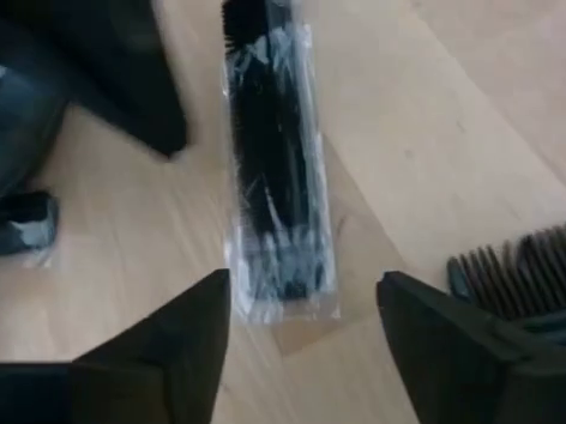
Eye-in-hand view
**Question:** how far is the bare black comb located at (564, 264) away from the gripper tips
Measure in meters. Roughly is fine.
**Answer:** Approx. 0.07 m

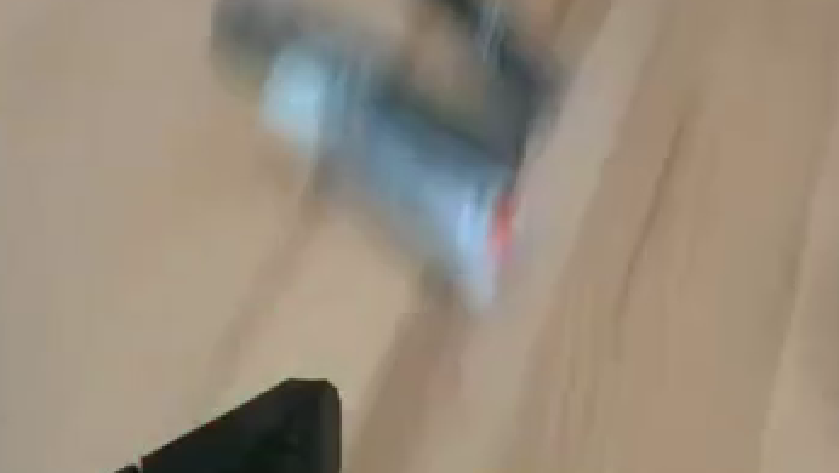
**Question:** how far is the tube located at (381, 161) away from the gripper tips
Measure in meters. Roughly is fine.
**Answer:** Approx. 0.20 m

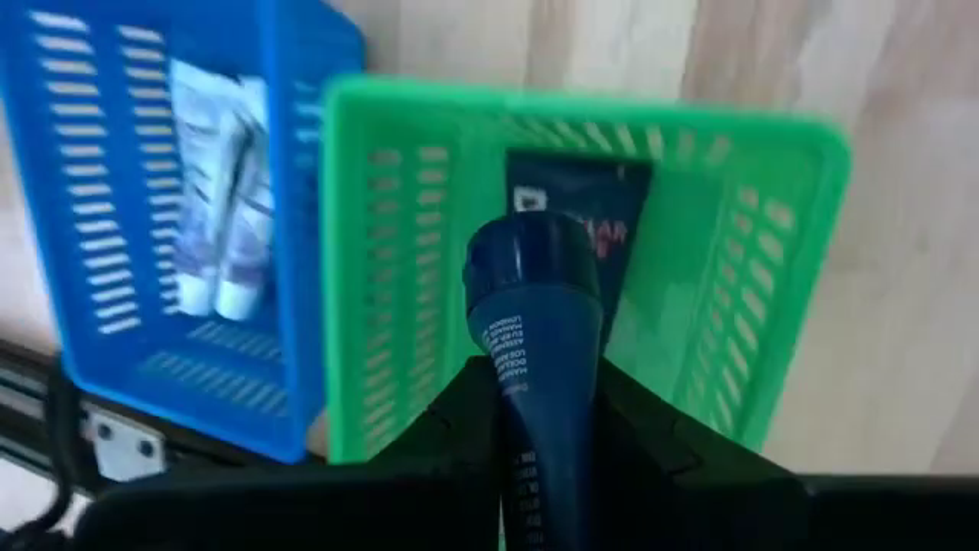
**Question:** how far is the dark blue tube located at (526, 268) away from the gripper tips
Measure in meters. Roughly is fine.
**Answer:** Approx. 0.03 m

